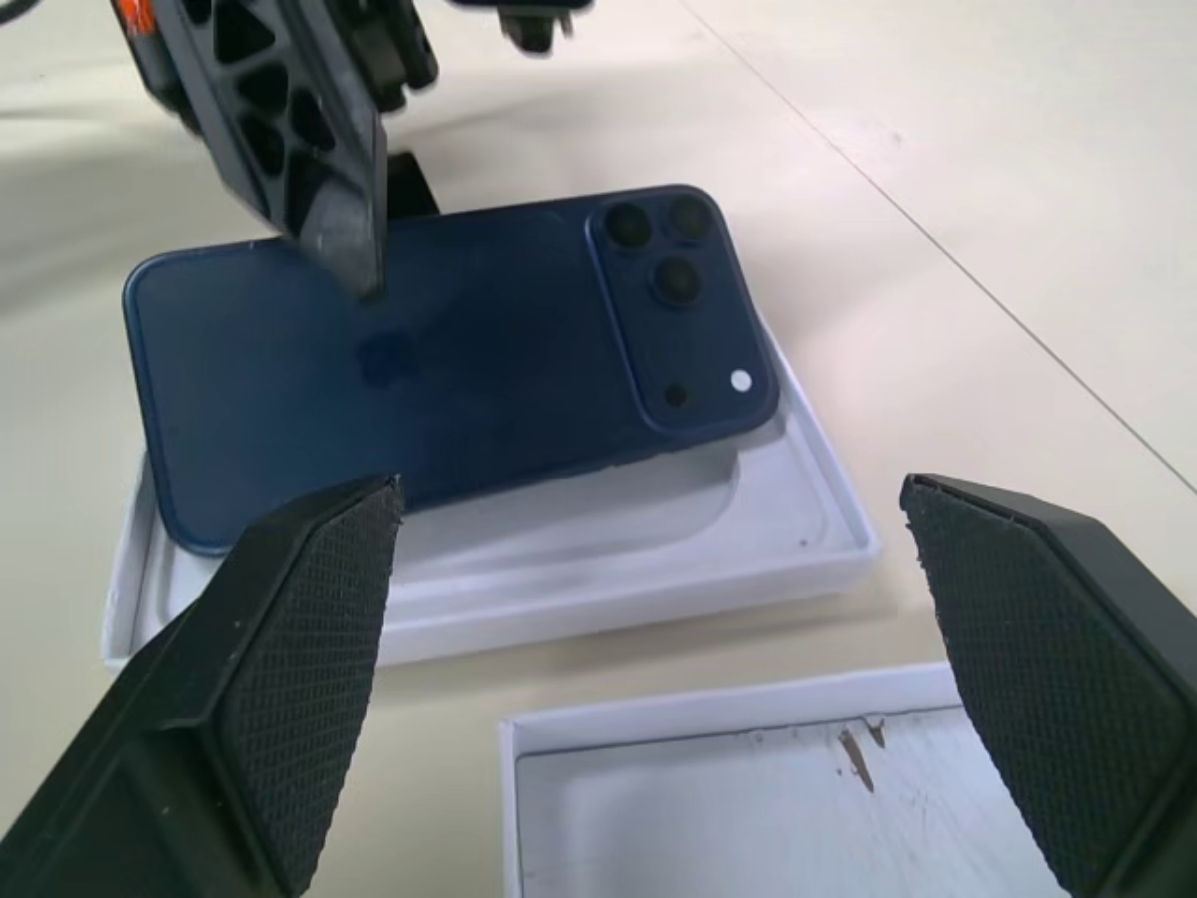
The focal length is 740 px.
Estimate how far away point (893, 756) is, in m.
0.163
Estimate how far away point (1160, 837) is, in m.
0.060
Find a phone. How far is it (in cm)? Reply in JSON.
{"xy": [563, 337], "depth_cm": 18.8}
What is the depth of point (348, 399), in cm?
17.2
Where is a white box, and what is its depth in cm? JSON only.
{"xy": [853, 784], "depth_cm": 15.9}
